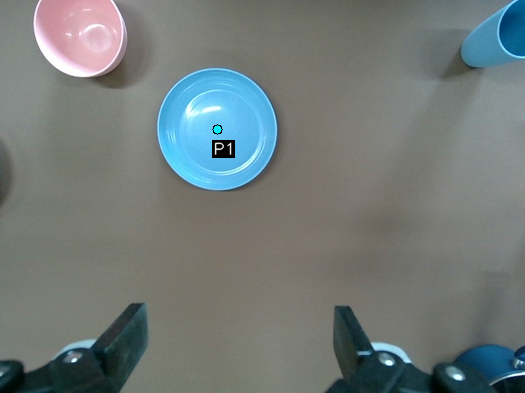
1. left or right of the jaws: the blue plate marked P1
Left.
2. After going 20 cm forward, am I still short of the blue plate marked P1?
Yep.
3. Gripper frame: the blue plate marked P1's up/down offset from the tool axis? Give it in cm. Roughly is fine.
13 cm up.
